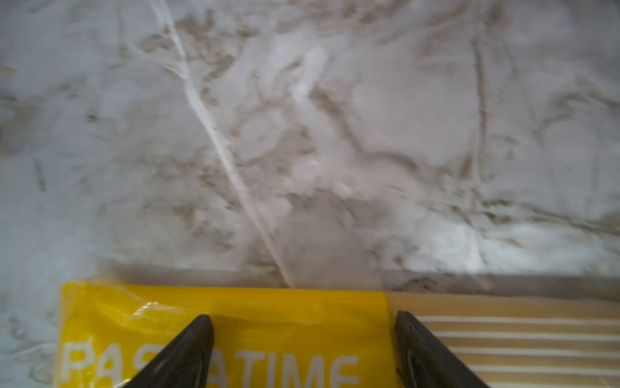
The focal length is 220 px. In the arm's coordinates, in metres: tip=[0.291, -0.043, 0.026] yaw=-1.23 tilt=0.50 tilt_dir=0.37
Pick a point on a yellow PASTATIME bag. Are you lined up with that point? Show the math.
Yellow PASTATIME bag: at (295, 338)
Where the gripper would land: (304, 328)
Error right in the image ≈ -0.004 m
Error up in the image ≈ -0.004 m
Image right, in the arm's axes = (cos(yaw), sin(yaw)) = (cos(-1.23), sin(-1.23)) = (0.334, -0.942)
Image up, in the arm's axes = (-sin(yaw), cos(yaw)) = (0.942, 0.334)
Move = error right × image right + error up × image up = -0.004 × (0.334, -0.942) + (-0.004) × (0.942, 0.334) = (-0.005, 0.002) m
Goal = tip + move = (0.291, -0.043) + (-0.005, 0.002) = (0.286, -0.041) m
Length of the move = √((-0.005)² + 0.002²) = 0.005 m
Lined up (within 0.02 m)? 0.005 < 0.02, so yes
